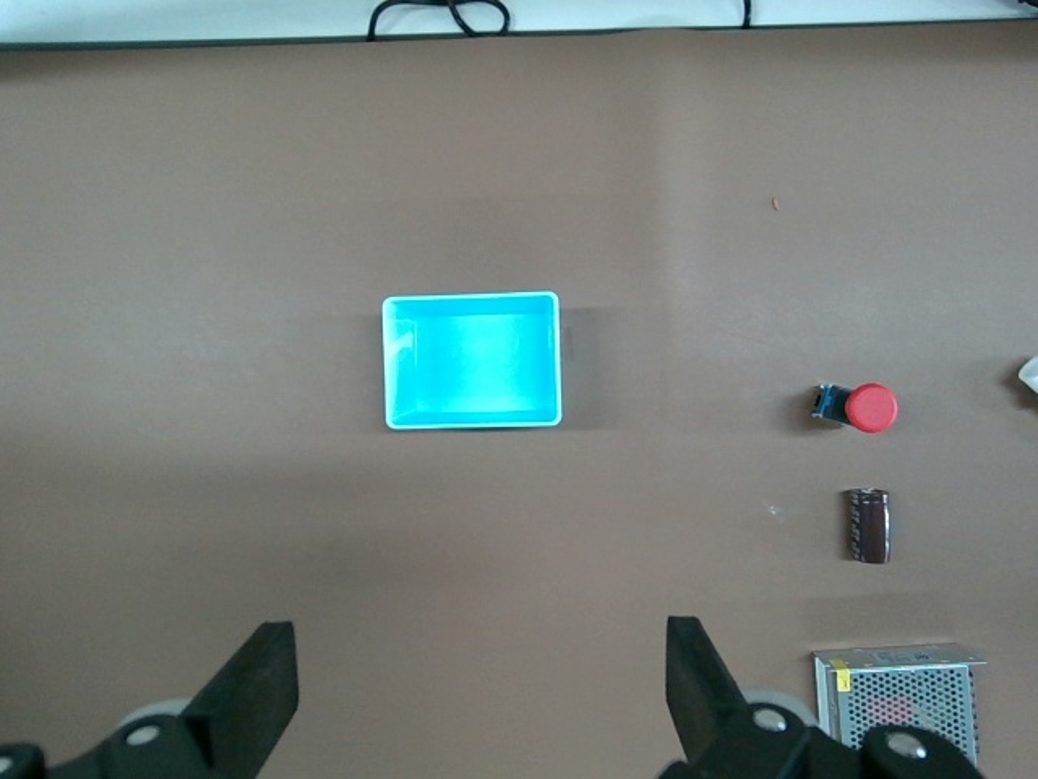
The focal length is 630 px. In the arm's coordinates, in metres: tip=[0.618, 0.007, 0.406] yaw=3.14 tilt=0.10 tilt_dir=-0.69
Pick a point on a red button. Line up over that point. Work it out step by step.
Red button: pixel (870, 404)
Where the gripper would land: (547, 451)
Error right in the picture ≈ 0.254 m
Error up in the picture ≈ 0.042 m
Picture right, in the arm's axes = (cos(yaw), sin(yaw)) = (cos(3.14), sin(3.14)) = (-1.000, 0.002)
Picture up, in the arm's axes = (-sin(yaw), cos(yaw)) = (-0.002, -1.000)
Move = error right * picture right + error up * picture up = 0.254 * (-1.000, 0.002) + 0.042 * (-0.002, -1.000) = (-0.254, -0.041) m
Target = tip + move = (0.618, 0.007) + (-0.254, -0.041) = (0.364, -0.034) m
Distance to move = sqrt((-0.254)^2 + (-0.041)^2) = 0.257 m
Lined up already (within 0.02 m)? 0.257 >= 0.02, so no
